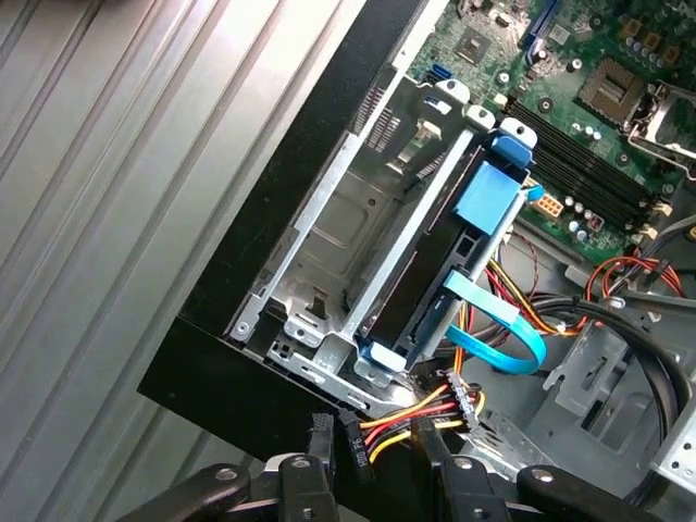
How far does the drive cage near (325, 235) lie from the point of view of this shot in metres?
approximately 0.337 m

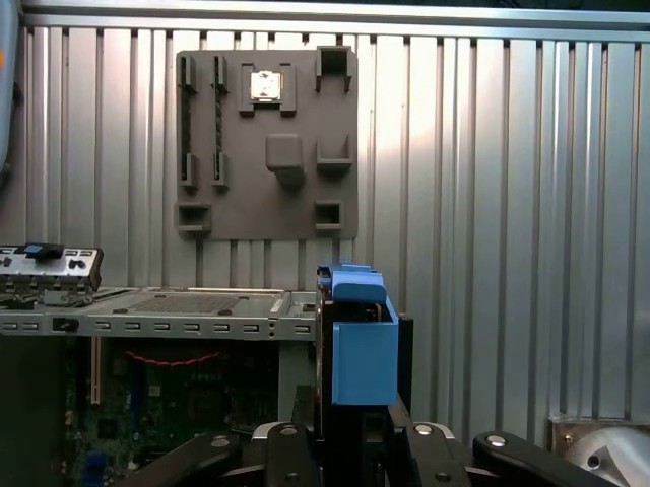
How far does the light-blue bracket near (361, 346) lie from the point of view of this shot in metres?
approximately 0.115 m

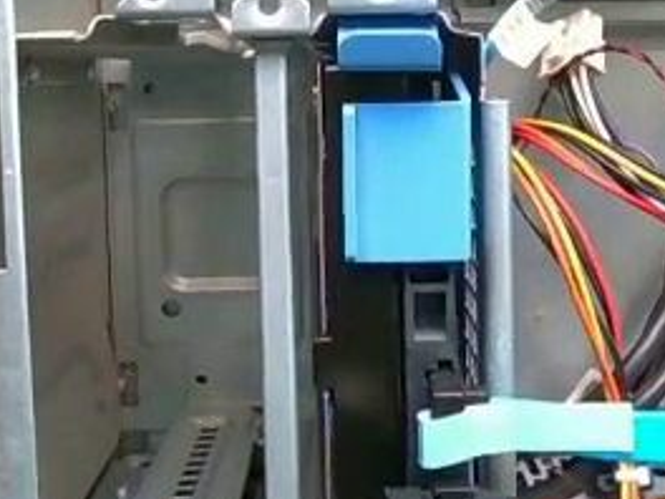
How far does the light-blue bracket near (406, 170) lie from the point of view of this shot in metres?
approximately 0.160 m

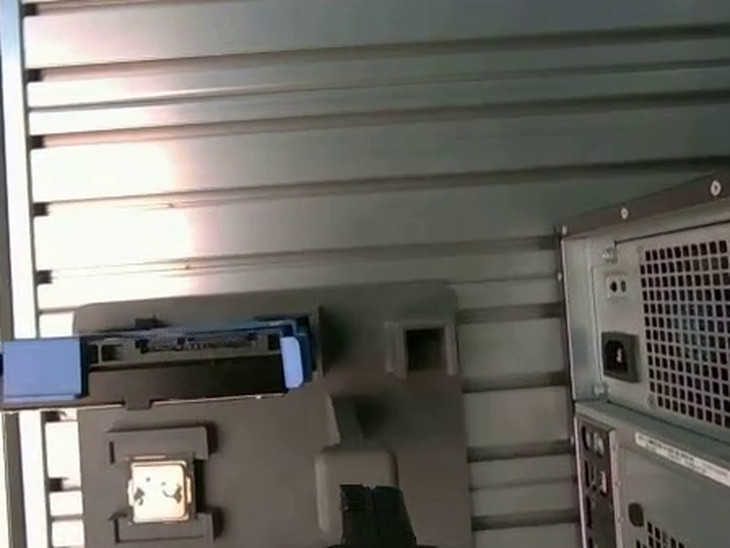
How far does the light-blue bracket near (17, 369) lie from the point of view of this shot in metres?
approximately 0.206 m

